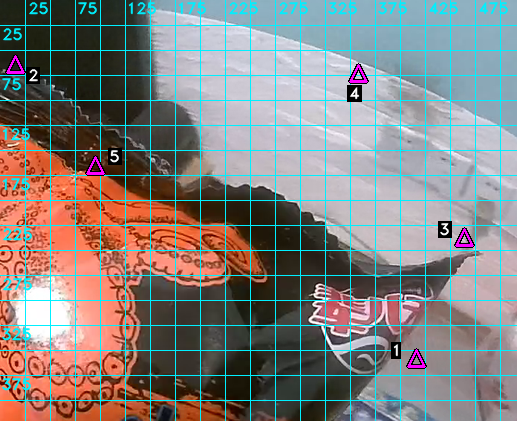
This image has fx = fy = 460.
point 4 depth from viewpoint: 767mm
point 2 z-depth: 656mm
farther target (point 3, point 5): point 3
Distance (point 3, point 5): 846mm
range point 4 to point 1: 521mm
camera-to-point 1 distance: 831mm
